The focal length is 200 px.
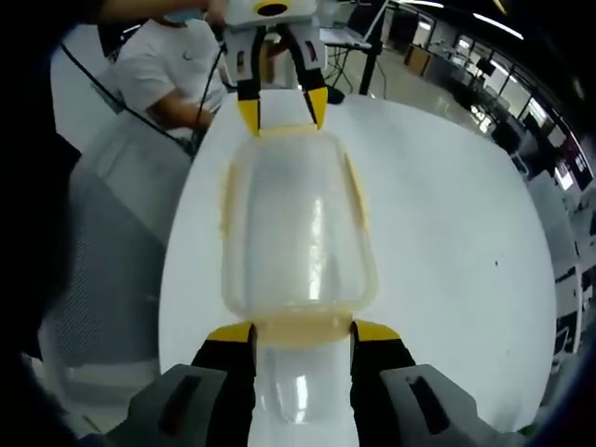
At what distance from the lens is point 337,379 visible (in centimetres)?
18.1

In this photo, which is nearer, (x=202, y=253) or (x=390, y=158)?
(x=202, y=253)

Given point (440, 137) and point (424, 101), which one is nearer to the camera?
point (440, 137)

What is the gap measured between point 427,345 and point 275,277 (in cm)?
23.1

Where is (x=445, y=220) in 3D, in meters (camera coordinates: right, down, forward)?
(0.256, -0.016, 0.280)

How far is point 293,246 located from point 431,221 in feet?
0.791

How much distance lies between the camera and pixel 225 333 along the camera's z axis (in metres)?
0.084

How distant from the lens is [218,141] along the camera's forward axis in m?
0.333

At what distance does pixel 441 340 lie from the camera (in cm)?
19.5

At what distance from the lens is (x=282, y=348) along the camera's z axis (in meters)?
0.197

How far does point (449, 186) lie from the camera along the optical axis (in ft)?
1.035

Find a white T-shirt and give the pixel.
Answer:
(172,70)

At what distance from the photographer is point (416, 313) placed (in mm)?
215

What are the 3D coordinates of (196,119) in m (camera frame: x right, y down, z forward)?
(-0.332, -0.349, 0.495)

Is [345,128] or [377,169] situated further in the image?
[345,128]

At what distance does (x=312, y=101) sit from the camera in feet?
0.565

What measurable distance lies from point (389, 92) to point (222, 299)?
9.586 feet

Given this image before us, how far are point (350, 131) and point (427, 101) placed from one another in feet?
10.109
